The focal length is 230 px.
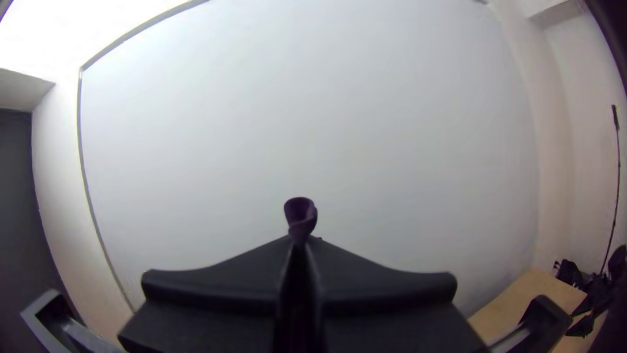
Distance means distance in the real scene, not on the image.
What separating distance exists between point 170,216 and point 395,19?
690 mm

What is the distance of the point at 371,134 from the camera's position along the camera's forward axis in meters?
0.429

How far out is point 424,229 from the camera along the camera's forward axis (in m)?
0.467

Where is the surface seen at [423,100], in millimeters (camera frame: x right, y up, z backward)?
(274, 176, -415)

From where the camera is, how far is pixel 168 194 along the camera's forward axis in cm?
45.2

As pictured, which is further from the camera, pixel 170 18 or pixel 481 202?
pixel 481 202

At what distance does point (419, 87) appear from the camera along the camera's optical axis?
0.410 meters

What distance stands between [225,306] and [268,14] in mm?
515

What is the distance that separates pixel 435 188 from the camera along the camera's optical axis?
450 mm

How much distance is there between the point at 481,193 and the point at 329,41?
1.742 feet

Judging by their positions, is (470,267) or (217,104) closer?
(217,104)

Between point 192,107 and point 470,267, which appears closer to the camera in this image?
point 192,107

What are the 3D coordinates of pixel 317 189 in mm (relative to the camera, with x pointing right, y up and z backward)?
(39, -17, -449)

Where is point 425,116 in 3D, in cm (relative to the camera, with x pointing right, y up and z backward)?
(27.8, 14.0, -42.1)

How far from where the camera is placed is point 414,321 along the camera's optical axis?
34 mm

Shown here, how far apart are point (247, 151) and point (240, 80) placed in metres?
0.146

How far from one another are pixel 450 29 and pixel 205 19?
598mm

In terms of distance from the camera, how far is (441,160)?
43.8 centimetres

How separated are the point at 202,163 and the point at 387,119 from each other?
0.393 m

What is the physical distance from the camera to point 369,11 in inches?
14.88

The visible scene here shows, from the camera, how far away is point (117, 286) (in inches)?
19.86
